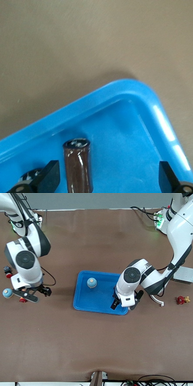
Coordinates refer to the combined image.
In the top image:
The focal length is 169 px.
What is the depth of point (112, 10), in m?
0.175
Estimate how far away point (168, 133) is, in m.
0.171
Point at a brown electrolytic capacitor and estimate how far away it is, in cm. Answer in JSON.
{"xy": [78, 167], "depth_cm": 16.7}
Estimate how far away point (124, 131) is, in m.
0.199
